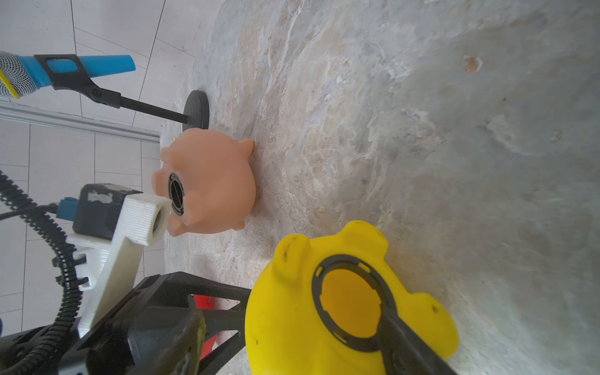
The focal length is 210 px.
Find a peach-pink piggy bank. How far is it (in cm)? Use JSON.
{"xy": [205, 177], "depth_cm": 21.3}
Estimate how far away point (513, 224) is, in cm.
11.0
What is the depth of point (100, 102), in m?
0.34
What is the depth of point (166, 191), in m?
0.25
